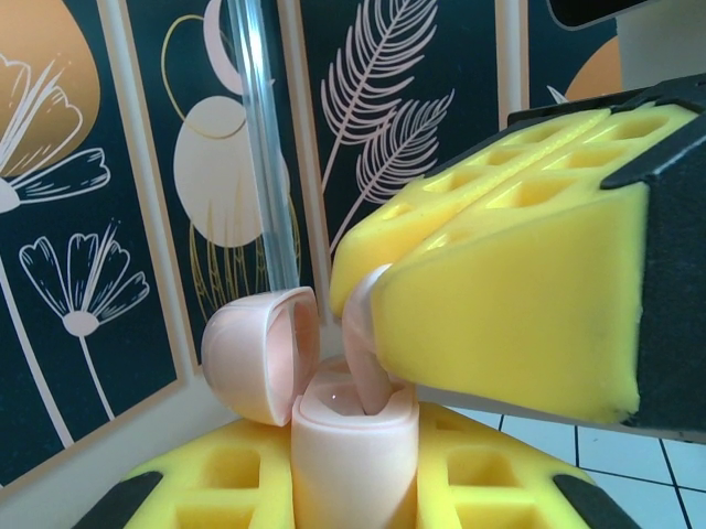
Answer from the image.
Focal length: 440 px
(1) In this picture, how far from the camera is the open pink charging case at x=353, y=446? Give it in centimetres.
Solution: 6.0
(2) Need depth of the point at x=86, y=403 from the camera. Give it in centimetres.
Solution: 52.2
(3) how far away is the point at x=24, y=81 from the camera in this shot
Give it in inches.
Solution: 18.1
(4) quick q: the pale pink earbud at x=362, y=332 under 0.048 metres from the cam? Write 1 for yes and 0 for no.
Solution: 0
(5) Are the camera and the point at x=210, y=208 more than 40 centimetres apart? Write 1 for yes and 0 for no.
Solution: 1
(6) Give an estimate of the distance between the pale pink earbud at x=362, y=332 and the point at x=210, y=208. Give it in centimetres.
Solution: 67.9
